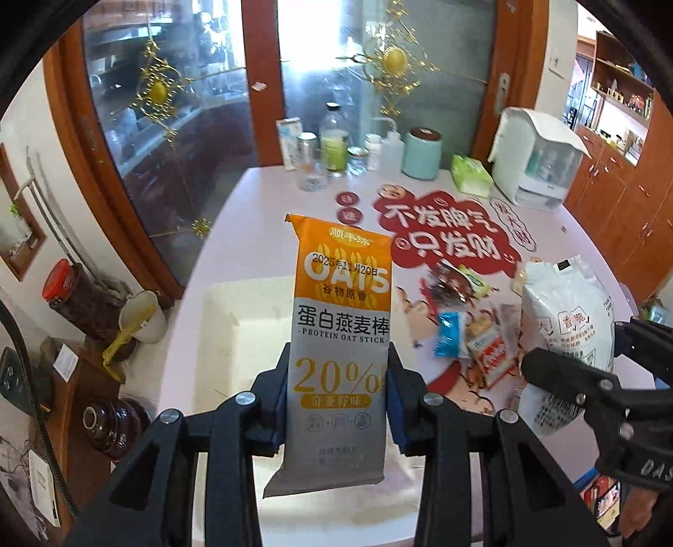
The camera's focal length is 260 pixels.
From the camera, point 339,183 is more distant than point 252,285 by 297 mm.
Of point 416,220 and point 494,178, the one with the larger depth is point 494,178.
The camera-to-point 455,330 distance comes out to 336 mm.
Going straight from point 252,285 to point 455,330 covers 283 mm.
